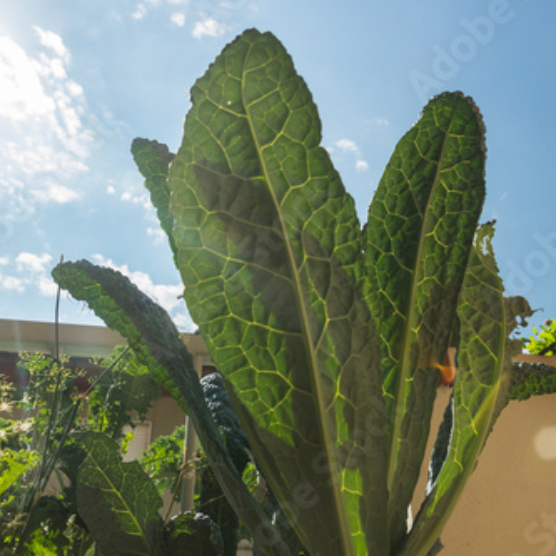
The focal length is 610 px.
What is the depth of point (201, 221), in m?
0.304
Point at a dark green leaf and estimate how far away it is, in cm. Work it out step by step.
Pixel: (423, 271)
Edges: (393, 545), (446, 94)
Apparent span = √((446 - 393)² + (545 - 94)²) = 454 px
Physical span ≈ 26.0 cm
Distance from the camera = focal length × physical span / apparent span = 610 × 26.0 / 454 = 34.9 cm
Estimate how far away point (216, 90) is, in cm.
29.9
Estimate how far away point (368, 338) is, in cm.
31.0
